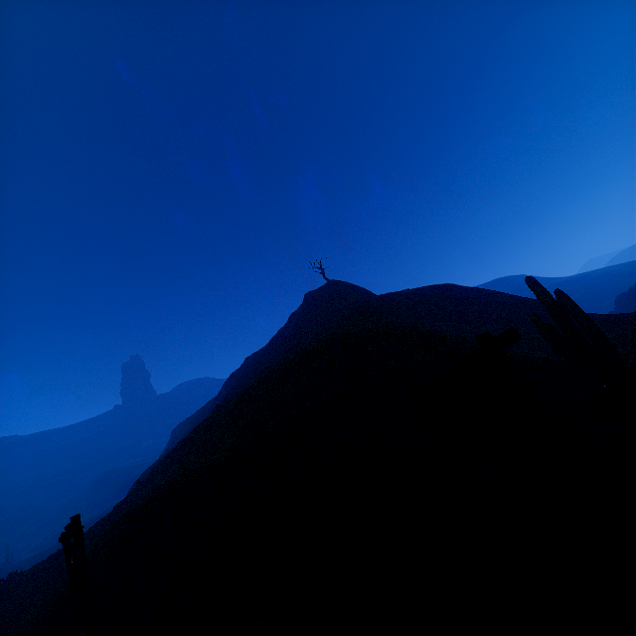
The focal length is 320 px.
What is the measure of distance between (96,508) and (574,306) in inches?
4085

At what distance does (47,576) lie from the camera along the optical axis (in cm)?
1923

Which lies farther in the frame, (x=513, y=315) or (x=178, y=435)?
(x=178, y=435)

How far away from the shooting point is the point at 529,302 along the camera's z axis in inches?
1082

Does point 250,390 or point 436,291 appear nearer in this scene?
point 250,390

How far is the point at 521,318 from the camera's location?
24938 millimetres

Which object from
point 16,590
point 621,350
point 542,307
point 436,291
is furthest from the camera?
point 436,291

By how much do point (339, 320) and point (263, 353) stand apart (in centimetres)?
1776

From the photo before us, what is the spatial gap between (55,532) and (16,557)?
22.3 feet

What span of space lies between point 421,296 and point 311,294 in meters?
15.8

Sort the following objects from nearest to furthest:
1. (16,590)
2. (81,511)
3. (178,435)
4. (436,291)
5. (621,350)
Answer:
(621,350), (16,590), (436,291), (178,435), (81,511)

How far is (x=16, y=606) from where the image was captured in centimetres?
1742

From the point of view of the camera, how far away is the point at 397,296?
2920 centimetres

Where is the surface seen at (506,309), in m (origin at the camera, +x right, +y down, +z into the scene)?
(16.38, -0.73, 27.66)

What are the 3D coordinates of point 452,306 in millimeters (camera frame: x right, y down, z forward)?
(12419, -1054, 29328)

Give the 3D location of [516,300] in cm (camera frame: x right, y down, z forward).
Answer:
(1762, -155, 2827)

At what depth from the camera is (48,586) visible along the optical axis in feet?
59.0

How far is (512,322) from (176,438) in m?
62.3

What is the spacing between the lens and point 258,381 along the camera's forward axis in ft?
57.2

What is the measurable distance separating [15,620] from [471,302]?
3641 cm

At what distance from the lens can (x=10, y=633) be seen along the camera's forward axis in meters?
15.2

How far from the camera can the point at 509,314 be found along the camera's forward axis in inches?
1045
